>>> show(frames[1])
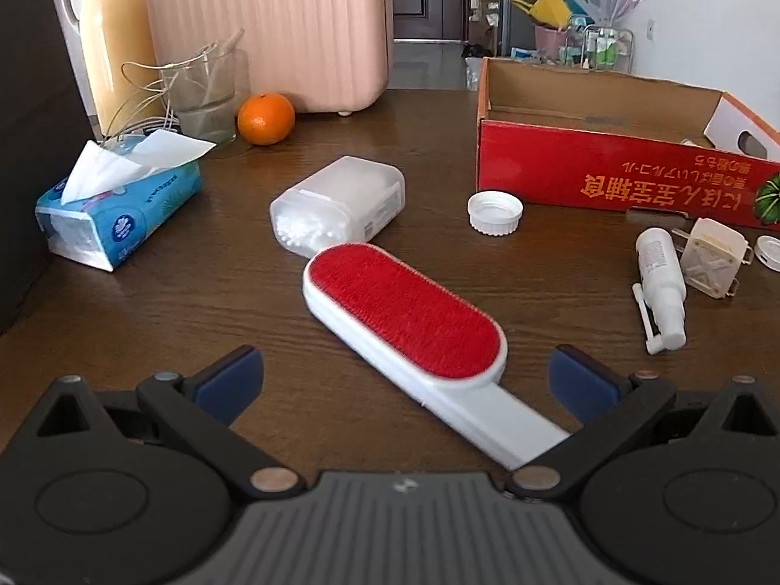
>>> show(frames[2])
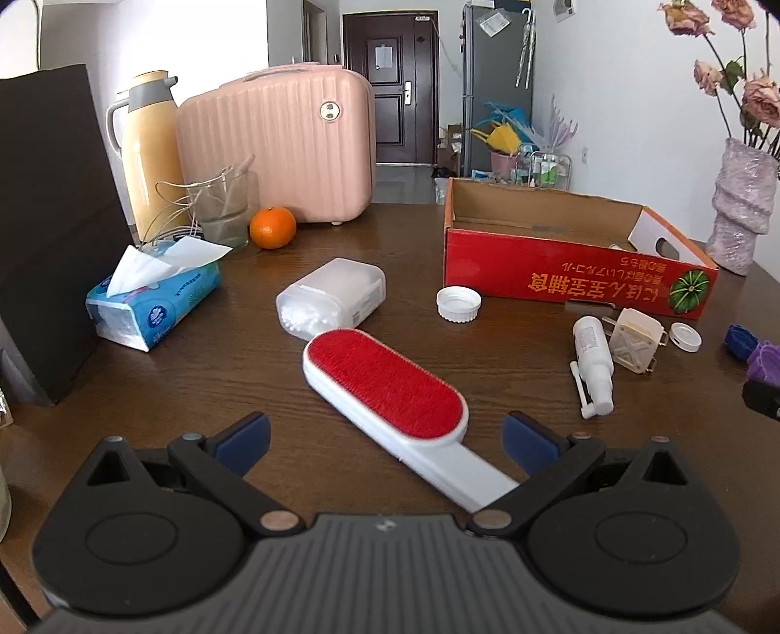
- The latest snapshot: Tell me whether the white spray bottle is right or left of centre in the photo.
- right
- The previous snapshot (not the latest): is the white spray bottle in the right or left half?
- right
